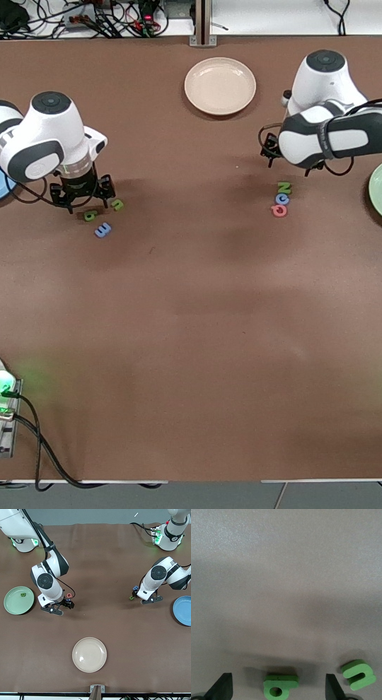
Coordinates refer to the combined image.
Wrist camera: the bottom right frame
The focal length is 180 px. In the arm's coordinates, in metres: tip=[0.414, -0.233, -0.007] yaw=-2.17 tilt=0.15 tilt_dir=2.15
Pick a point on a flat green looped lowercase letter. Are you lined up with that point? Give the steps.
Flat green looped lowercase letter: at (278, 686)
Spot straight below the gripper: (278, 685)
Gap right in the picture ≈ 0.001 m
Gap up in the picture ≈ 0.001 m
Picture right, in the arm's axes = (cos(yaw), sin(yaw)) = (cos(-2.17), sin(-2.17)) = (-0.564, -0.826)
Picture up, in the arm's axes = (-sin(yaw), cos(yaw)) = (0.826, -0.564)
Move = gap right × picture right + gap up × picture up = 0.001 × (-0.564, -0.826) + 0.001 × (0.826, -0.564) = (0.000, -0.001) m
Goal = tip + move = (0.414, -0.233) + (0.000, -0.001) = (0.414, -0.234) m
Length of the move = √(0.000² + (-0.001)²) = 0.001 m
Lined up (within 0.02 m)? 0.001 < 0.02, so yes
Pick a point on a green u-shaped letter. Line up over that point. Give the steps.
Green u-shaped letter: at (358, 674)
Spot straight below the gripper: (278, 685)
Gap right in the picture ≈ 0.074 m
Gap up in the picture ≈ 0.011 m
Picture right, in the arm's axes = (cos(yaw), sin(yaw)) = (cos(-2.17), sin(-2.17)) = (-0.564, -0.826)
Picture up, in the arm's axes = (-sin(yaw), cos(yaw)) = (0.826, -0.564)
Move = gap right × picture right + gap up × picture up = 0.074 × (-0.564, -0.826) + 0.011 × (0.826, -0.564) = (-0.033, -0.067) m
Goal = tip + move = (0.414, -0.233) + (-0.033, -0.067) = (0.381, -0.300) m
Length of the move = √((-0.033)² + (-0.067)²) = 0.075 m
Lined up before moving (within 0.02 m)? 0.075 ≥ 0.02, so no
